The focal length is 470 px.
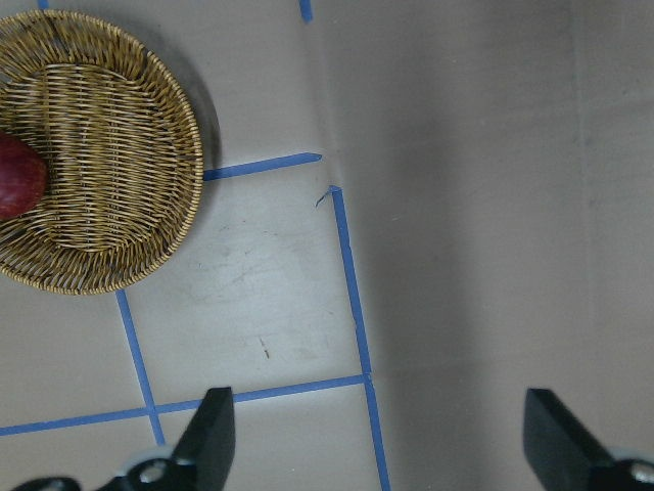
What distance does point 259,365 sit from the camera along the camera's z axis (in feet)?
1.633

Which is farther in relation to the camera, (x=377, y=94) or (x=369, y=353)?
(x=369, y=353)

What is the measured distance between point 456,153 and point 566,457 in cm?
36.9

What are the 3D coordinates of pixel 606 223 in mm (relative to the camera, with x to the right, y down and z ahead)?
(270, -21, 464)

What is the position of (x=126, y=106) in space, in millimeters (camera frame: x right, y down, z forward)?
(-191, -128, 439)

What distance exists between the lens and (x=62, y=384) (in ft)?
1.651

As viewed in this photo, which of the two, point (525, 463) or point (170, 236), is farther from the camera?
point (525, 463)

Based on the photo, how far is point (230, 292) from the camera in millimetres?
482

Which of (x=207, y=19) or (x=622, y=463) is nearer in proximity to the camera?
(x=622, y=463)

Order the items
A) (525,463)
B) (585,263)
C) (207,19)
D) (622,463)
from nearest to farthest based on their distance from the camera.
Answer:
(622,463) < (207,19) < (585,263) < (525,463)

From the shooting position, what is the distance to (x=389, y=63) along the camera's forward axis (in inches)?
17.25

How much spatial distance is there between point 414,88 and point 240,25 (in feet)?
0.559

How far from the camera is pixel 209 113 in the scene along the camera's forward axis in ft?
1.472

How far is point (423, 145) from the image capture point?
45.2cm

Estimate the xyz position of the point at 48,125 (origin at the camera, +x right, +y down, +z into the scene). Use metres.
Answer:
(-0.265, -0.112, 0.441)

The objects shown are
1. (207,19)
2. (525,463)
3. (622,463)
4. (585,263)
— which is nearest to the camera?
(622,463)

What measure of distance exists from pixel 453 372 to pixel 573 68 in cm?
31.9

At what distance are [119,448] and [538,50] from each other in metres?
0.591

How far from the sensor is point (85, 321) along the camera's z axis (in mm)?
489

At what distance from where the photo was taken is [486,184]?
45.8 centimetres

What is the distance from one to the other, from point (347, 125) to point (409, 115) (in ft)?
0.192

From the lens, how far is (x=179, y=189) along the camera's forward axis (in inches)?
17.74

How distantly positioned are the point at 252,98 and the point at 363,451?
386 mm
